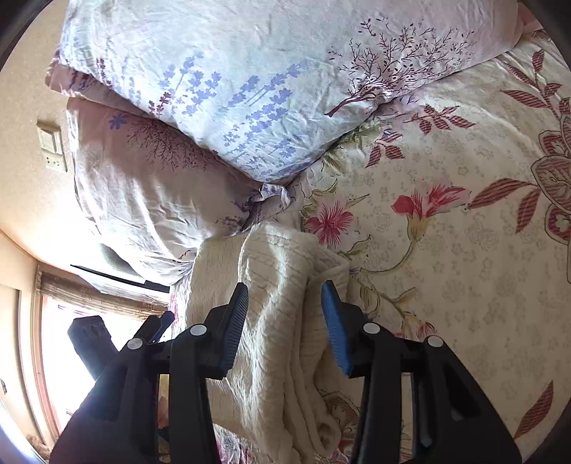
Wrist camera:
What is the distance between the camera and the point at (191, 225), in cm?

27.8

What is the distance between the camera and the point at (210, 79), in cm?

12.4

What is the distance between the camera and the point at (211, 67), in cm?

11.4

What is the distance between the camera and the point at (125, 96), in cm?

15.2

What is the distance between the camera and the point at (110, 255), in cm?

84.6

